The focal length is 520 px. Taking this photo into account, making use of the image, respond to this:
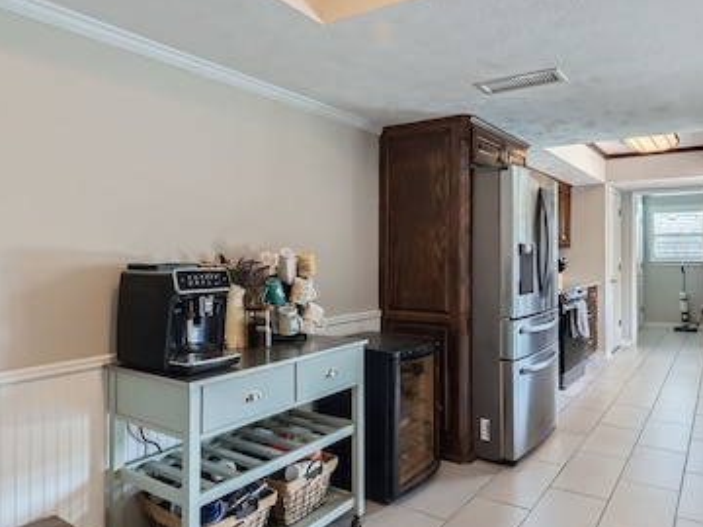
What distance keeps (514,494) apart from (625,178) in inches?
171

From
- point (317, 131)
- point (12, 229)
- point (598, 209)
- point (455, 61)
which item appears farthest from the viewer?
point (598, 209)

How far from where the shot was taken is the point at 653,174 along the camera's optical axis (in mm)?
5439

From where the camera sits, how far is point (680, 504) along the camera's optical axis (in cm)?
249

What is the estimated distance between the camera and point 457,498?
2.71 meters

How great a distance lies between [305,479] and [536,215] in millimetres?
2091

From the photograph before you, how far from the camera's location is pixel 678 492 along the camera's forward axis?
261 cm

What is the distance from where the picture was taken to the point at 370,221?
11.1 ft

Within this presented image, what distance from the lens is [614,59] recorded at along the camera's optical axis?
7.05ft

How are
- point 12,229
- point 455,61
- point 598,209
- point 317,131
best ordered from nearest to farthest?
point 12,229, point 455,61, point 317,131, point 598,209

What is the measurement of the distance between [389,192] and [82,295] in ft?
6.44

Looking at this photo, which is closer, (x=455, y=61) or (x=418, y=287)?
(x=455, y=61)

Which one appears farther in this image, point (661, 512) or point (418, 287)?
point (418, 287)

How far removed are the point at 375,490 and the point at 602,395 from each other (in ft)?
8.91

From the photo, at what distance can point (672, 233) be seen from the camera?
7.95m

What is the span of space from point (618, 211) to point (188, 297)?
5.98 m

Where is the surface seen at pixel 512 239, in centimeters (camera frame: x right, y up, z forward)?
(98, 15, 303)

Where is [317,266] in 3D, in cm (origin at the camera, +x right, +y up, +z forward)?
(-18, -1, 300)

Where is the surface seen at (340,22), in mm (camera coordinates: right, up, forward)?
(-29, 900, 1921)

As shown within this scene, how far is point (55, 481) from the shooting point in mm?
1962

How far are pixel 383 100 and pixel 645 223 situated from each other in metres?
7.08

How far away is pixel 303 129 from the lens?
2897mm
